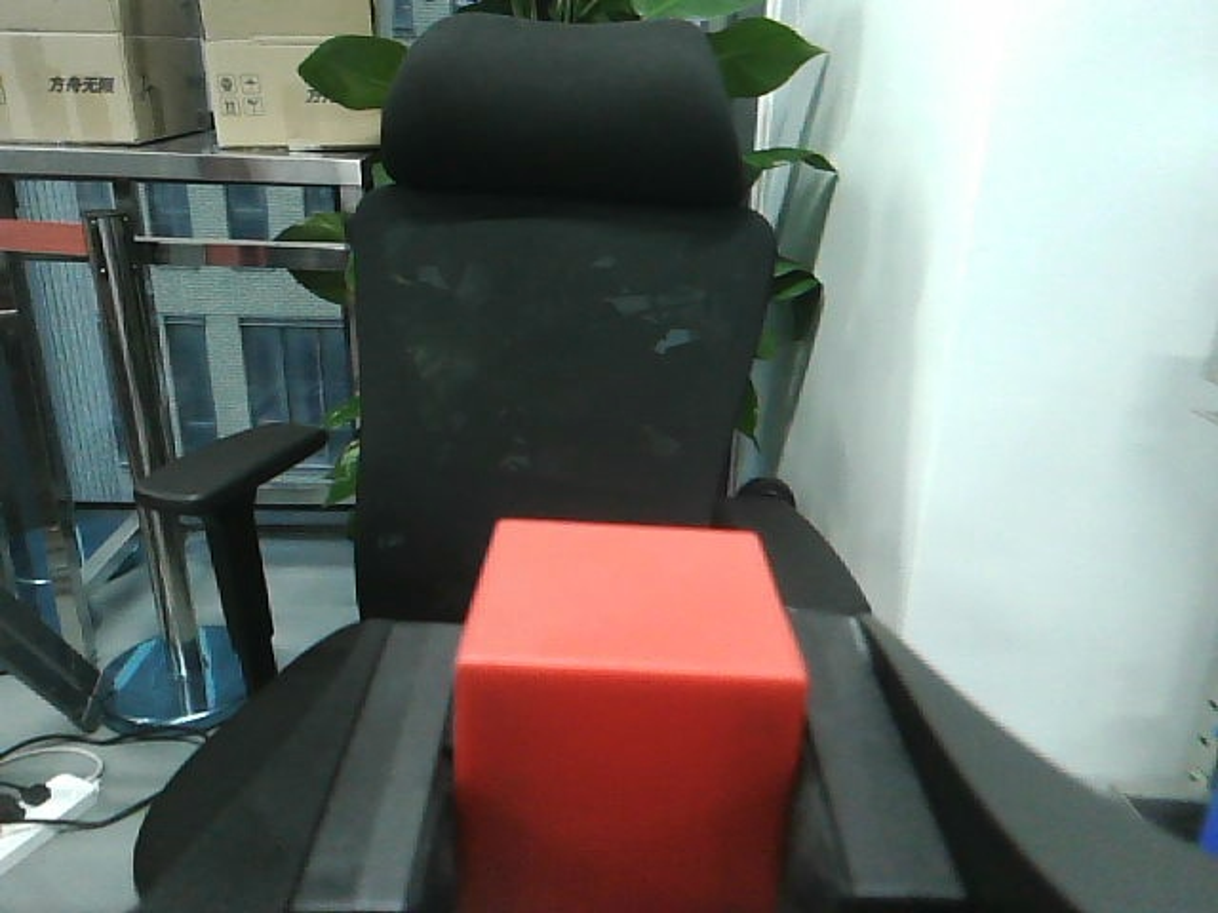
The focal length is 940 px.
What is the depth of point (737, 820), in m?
0.084
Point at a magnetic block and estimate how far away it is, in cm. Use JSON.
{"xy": [628, 710], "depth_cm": 8.3}
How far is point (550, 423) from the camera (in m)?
1.073
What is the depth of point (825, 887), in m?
0.088
